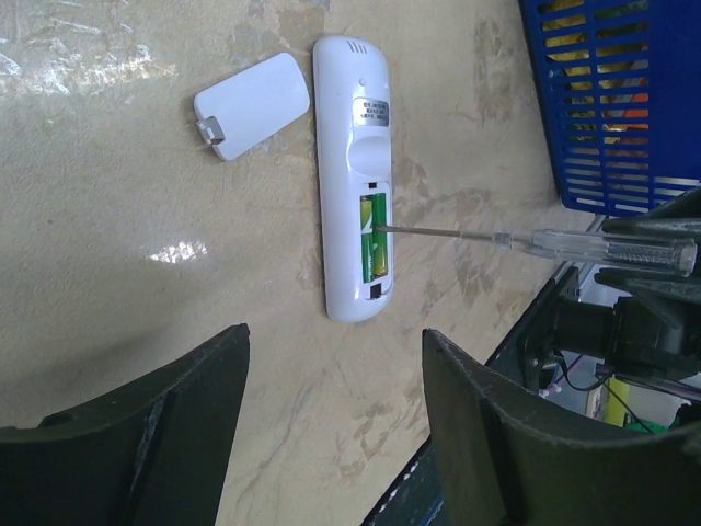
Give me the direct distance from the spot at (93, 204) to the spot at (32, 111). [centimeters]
3.1 cm
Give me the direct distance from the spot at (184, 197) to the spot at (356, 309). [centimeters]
10.6 cm
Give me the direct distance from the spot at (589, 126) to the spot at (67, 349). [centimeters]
46.6 cm
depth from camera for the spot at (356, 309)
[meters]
That's 0.230 m.
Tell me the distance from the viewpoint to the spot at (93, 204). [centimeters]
The depth is 14.0 cm.
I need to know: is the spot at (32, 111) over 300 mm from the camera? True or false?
false
